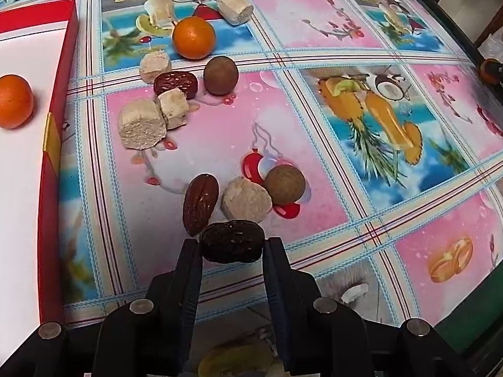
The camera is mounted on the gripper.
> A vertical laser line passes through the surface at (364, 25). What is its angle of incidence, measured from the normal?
Approximately 0 deg.
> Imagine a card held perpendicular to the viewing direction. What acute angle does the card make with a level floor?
Approximately 28 deg.
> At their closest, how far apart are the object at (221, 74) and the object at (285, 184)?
Approximately 62 millimetres.
